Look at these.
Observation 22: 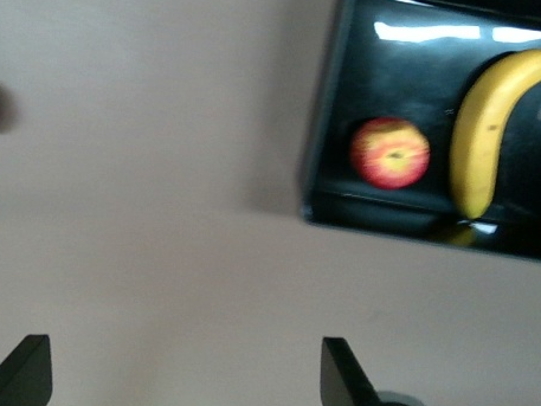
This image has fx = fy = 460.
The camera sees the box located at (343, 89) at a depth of 19.7in.
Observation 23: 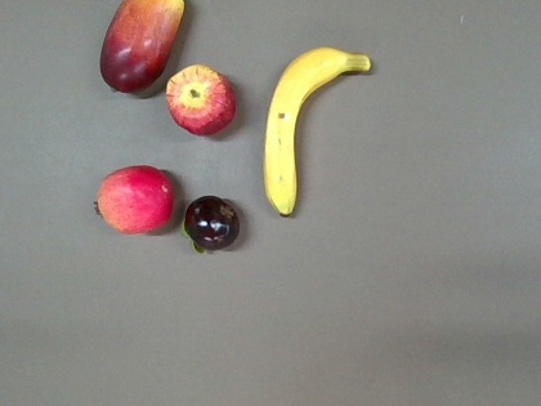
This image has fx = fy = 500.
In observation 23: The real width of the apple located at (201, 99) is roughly 2.7in.
